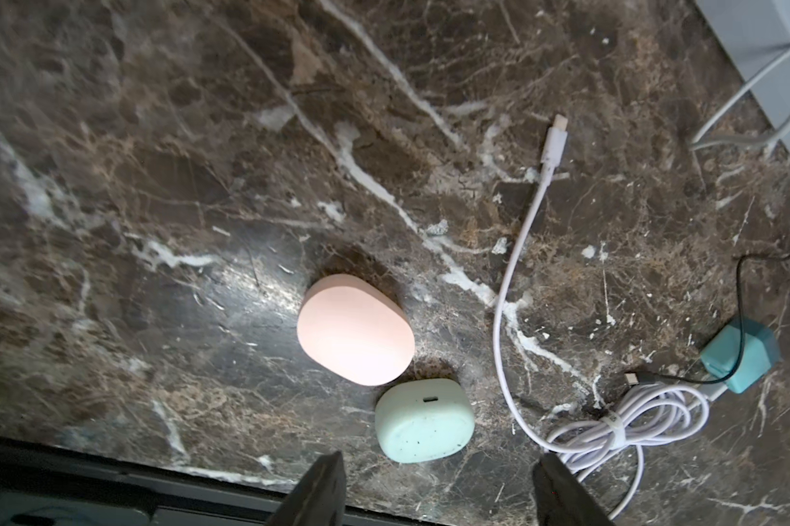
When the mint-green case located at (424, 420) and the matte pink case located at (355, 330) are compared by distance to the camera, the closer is the matte pink case.
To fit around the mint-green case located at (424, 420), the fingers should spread 5.6 cm.
